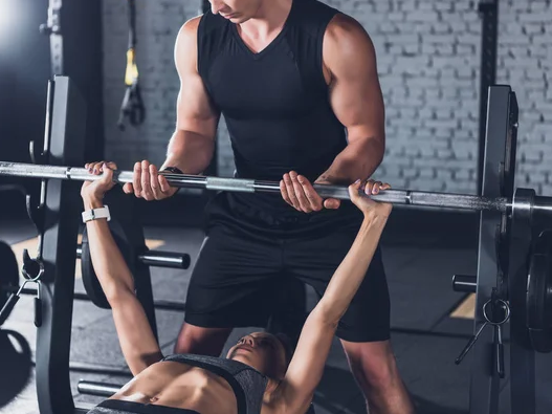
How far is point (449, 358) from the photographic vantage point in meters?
3.21

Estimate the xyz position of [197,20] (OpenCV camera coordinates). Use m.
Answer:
(-0.19, -0.45, 2.24)

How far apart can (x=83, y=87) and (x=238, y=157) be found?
417 cm

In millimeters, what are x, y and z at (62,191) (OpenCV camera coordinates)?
(-530, -39, 2276)

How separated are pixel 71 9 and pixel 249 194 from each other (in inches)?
173

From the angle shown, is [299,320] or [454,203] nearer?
[454,203]

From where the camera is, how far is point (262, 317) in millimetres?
2256

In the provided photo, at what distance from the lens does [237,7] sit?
1.95 m

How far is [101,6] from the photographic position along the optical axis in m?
6.49

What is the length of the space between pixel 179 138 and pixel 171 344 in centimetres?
127

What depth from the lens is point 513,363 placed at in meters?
1.87

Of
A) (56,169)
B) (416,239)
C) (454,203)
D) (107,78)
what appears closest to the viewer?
(454,203)

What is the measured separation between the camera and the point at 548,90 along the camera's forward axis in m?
5.60

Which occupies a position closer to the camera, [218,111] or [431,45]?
[218,111]

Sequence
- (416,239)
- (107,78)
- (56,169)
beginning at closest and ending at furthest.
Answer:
(56,169) → (416,239) → (107,78)

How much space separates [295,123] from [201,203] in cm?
411

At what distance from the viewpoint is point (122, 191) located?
2466 millimetres

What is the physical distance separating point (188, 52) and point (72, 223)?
52 centimetres

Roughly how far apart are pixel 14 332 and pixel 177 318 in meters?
0.64

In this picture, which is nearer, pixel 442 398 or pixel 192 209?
pixel 442 398

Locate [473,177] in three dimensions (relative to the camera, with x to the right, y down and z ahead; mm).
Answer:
(1248, -185, 5791)

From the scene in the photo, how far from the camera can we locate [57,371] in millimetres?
2308

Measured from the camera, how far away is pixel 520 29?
220 inches
